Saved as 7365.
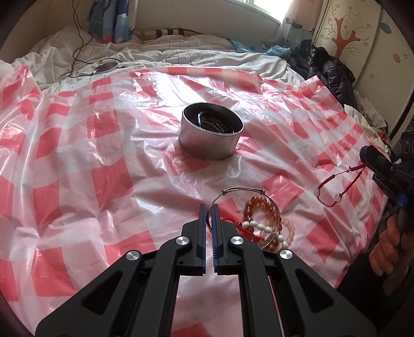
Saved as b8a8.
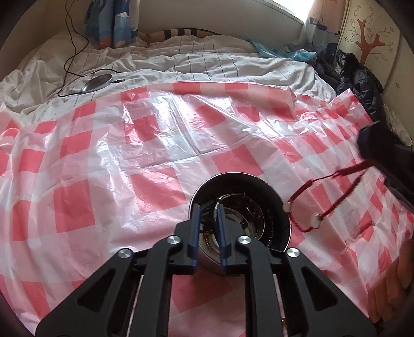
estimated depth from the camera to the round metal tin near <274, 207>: 15.2 centimeters.
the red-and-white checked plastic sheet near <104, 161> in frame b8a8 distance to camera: 17.4 centimeters.
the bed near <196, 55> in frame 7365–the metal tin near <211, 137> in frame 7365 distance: 59.5 centimeters.
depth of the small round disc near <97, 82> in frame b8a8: 33.2 centimeters.
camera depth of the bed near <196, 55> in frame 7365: 58.4 centimeters.
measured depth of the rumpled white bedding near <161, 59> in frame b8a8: 45.5 centimeters.
